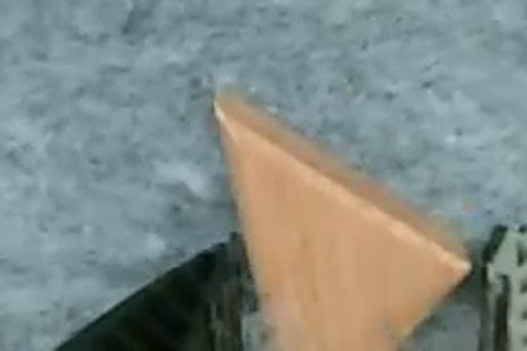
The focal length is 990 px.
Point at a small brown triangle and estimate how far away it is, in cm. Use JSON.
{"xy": [353, 268], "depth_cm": 11.4}
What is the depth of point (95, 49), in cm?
11.0
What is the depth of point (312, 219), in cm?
11.1
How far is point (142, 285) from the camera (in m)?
0.124
